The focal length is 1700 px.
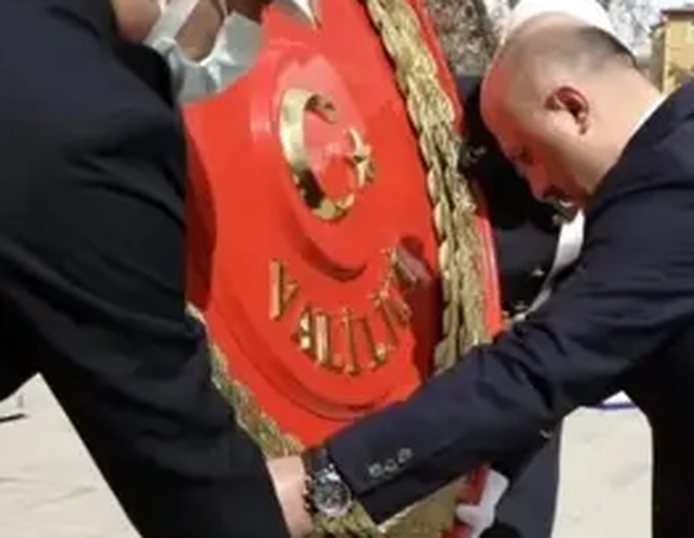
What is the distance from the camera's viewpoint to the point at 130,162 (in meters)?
1.53

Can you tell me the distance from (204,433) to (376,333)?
88 centimetres

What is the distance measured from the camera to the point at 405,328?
8.48 ft

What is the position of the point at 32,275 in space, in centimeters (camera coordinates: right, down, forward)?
(-28, 1, 151)

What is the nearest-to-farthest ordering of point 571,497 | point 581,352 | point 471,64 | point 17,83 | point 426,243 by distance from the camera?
point 17,83
point 581,352
point 426,243
point 571,497
point 471,64

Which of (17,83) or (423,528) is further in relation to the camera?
(423,528)

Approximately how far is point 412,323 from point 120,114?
3.77ft

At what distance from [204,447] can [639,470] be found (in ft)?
26.6

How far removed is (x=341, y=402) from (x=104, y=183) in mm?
986

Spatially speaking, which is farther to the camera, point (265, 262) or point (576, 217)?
point (576, 217)

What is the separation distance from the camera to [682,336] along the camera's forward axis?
2273 mm

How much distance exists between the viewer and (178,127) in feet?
5.24

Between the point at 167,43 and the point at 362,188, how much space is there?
81 centimetres

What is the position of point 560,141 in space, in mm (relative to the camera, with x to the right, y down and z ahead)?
(299, -179, 2388)

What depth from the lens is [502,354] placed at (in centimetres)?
225

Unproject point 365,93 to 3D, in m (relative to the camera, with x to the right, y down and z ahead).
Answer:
(0.03, -0.27, 2.60)

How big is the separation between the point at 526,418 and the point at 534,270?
955 mm

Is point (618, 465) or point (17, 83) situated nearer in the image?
point (17, 83)

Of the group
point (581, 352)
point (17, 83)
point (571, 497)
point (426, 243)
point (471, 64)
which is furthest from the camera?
point (471, 64)

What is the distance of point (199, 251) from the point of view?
2169 mm

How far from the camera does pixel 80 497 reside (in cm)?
799

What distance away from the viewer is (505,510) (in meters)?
3.49

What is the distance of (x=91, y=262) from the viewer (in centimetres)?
153
